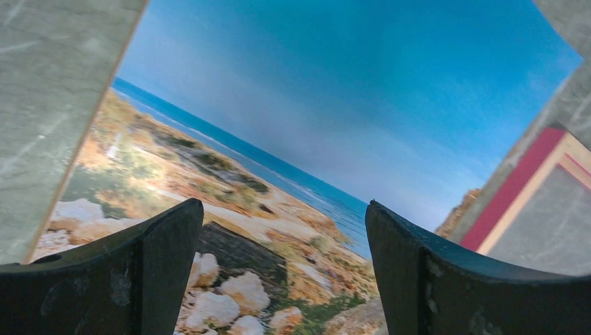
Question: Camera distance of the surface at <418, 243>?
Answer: About 9.0 cm from the camera.

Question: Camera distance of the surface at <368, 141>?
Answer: About 23.3 cm from the camera.

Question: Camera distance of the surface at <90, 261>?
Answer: About 7.3 cm from the camera.

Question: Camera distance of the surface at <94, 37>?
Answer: About 16.9 cm from the camera.

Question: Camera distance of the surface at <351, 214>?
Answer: About 25.2 cm from the camera.

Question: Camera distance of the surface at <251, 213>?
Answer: About 22.8 cm from the camera.

